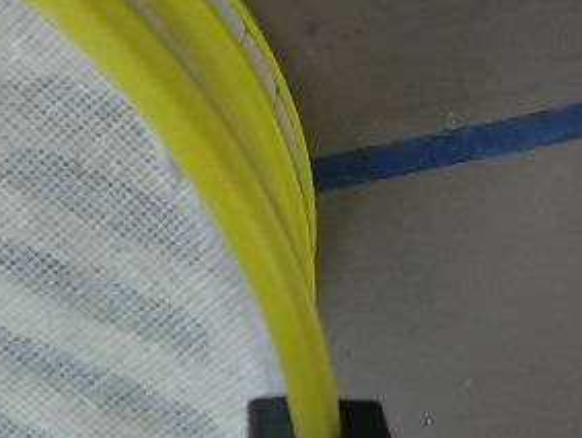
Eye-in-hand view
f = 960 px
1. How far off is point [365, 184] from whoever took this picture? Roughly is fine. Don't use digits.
Eleven inches
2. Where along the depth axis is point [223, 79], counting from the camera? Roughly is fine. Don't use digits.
Six inches
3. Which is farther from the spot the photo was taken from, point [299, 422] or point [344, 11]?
Point [344, 11]
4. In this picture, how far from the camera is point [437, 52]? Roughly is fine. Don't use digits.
Ten inches
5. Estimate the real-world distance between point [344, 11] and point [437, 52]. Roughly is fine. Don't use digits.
One inch
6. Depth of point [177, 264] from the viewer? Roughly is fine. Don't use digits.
Six inches
